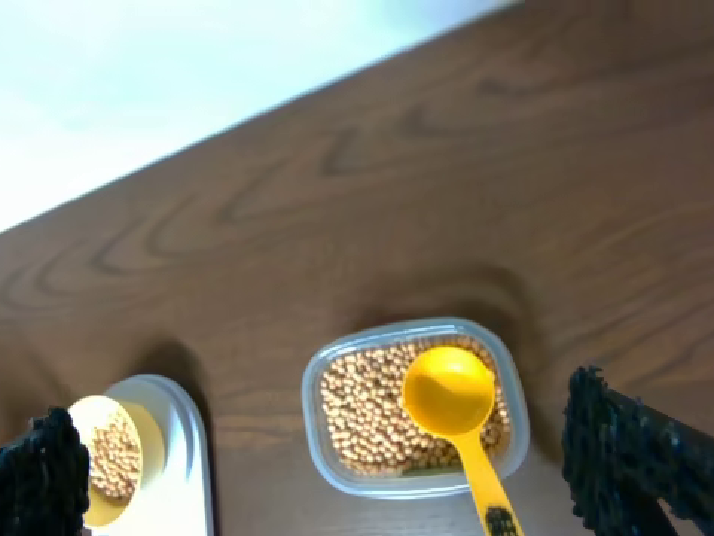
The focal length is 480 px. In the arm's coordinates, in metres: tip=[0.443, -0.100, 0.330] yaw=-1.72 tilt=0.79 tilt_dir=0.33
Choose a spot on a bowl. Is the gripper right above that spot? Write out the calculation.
Bowl: pixel (424, 483)
Going straight down, the gripper lands at: (475, 406)
Error right in the image ≈ -0.039 m
Error up in the image ≈ -0.053 m
Image right, in the arm's axes = (cos(yaw), sin(yaw)) = (cos(-1.72), sin(-1.72)) = (-0.149, -0.989)
Image up, in the arm's axes = (-sin(yaw), cos(yaw)) = (0.989, -0.149)
Move = error right × image right + error up × image up = -0.039 × (-0.149, -0.989) + (-0.053) × (0.989, -0.149) = (-0.047, 0.046) m
Goal = tip + move = (0.443, -0.100) + (-0.047, 0.046) = (0.396, -0.054) m
Distance to move = √((-0.047)² + 0.046²) = 0.066 m
Lined up (within 0.02 m)? 0.066 ≥ 0.02, so no
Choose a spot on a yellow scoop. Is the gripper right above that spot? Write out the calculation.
Yellow scoop: pixel (448, 381)
Going straight down, the gripper lands at: (475, 406)
Error right in the image ≈ -0.019 m
Error up in the image ≈ 0.017 m
Image right, in the arm's axes = (cos(yaw), sin(yaw)) = (cos(-1.72), sin(-1.72)) = (-0.149, -0.989)
Image up, in the arm's axes = (-sin(yaw), cos(yaw)) = (0.989, -0.149)
Move = error right × image right + error up × image up = -0.019 × (-0.149, -0.989) + 0.017 × (0.989, -0.149) = (0.020, 0.016) m
Goal = tip + move = (0.443, -0.100) + (0.020, 0.016) = (0.463, -0.084) m
Distance to move = √(0.020² + 0.016²) = 0.026 m
Lined up (within 0.02 m)? 0.026 ≥ 0.02, so no
